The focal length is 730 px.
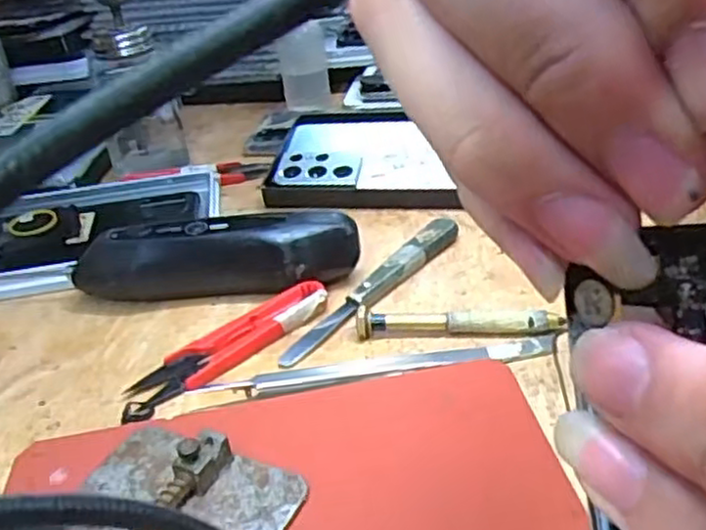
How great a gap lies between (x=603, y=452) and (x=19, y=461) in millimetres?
250

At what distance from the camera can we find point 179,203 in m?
0.482

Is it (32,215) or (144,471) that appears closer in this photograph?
(144,471)

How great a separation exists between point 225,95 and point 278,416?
0.411 meters

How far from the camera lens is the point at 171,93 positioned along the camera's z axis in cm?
64.4

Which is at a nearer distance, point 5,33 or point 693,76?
point 693,76

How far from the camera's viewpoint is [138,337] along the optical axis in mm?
358

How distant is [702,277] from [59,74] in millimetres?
640

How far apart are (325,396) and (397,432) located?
0.120 feet

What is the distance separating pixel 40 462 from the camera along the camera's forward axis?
28.4 cm

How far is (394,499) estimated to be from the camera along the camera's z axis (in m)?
0.251

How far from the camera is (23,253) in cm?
42.2

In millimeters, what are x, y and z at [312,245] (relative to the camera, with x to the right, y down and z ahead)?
(-20, -9, 356)

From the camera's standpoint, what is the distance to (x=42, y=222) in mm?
449

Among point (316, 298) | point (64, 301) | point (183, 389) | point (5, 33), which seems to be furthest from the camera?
point (5, 33)

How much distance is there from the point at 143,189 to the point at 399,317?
227 millimetres

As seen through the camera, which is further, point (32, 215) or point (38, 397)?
point (32, 215)

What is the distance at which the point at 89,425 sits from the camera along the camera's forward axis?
1.016ft

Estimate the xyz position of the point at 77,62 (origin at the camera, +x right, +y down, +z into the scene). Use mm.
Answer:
(-240, -177, 637)

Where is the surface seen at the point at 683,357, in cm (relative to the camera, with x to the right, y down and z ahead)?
(4.2, 1.2, 9.3)

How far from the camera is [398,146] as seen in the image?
1.545 feet

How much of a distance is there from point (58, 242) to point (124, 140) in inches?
5.41

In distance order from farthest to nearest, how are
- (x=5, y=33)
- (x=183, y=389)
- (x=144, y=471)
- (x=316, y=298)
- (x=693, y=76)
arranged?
(x=5, y=33), (x=316, y=298), (x=183, y=389), (x=144, y=471), (x=693, y=76)
